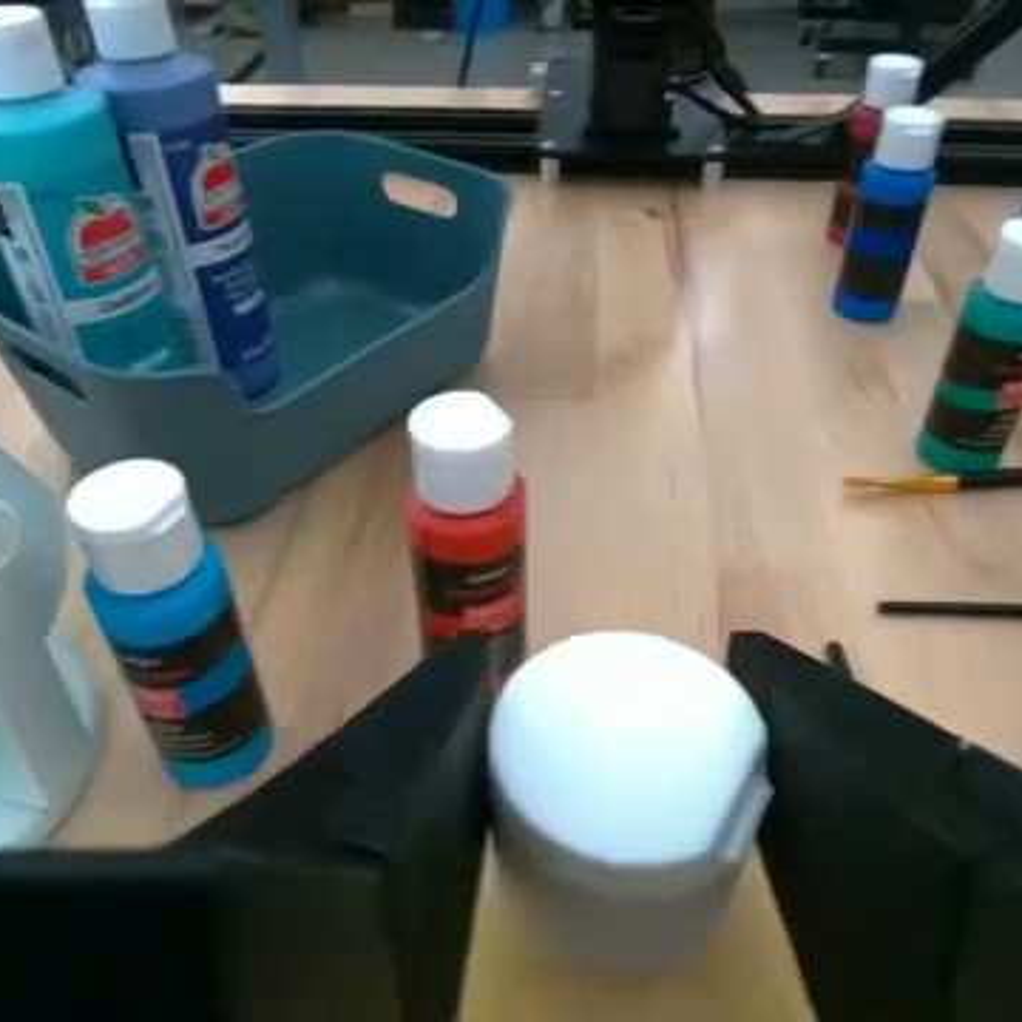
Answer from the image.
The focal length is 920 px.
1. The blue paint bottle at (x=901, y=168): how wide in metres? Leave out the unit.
0.032
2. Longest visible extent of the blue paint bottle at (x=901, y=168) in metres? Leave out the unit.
0.101
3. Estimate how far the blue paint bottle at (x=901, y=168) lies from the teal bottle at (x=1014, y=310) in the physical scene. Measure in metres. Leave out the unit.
0.127
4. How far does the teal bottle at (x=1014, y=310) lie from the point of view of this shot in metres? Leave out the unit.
0.331
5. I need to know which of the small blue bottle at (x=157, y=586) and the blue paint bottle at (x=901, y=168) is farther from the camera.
blue paint bottle
